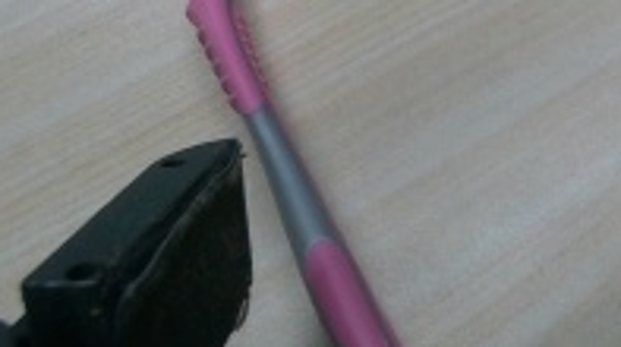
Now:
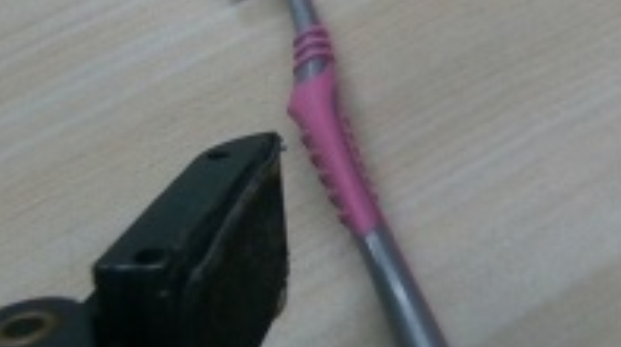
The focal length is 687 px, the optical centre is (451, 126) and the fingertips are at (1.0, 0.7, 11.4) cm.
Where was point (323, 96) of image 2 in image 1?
out of view
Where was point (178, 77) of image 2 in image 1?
out of view
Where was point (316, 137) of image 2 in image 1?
[210, 32]
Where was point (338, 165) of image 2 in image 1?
[229, 55]
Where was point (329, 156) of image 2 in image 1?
[221, 47]
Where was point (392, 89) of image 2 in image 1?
out of view
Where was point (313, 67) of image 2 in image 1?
out of view
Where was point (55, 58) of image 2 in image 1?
out of view
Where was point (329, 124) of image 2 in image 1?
[223, 21]
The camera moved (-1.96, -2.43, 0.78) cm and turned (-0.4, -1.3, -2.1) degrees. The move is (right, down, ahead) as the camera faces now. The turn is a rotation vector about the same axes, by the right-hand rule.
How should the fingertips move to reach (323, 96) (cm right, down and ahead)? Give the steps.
In image 1: out of view, so can't triangulate
Depth by eye ≈ 14.4 cm
Right of the camera = (x − centre x) × depth / focal length = (323 − 451) × 14.4 / 687 = -2.7 cm
Down from the camera = (y − centre y) × depth / focal length = (96 − 126) × 14.4 / 687 = -0.6 cm
From the fingertips = (right, down, depth) − fingertips = (-2.7, -0.6, 14.4) − (1.0, 0.7, 11.4) = (-3.7, -1.3, 3.0) cm
Is that point where the fingertips would close? no
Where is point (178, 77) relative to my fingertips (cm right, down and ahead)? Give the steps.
In image 1: out of view, so can't triangulate
Depth by eye ≈ 15.8 cm
Right of the camera = (x − centre x) × depth / focal length = (178 − 451) × 15.8 / 687 = -6.3 cm
Down from the camera = (y − centre y) × depth / focal length = (77 − 126) × 15.8 / 687 = -1.1 cm
From the fingertips = (right, down, depth) − fingertips = (-6.3, -1.1, 15.8) − (1.0, 0.7, 11.4) = (-7.3, -1.8, 4.4) cm
Is that point where the fingertips would close? no
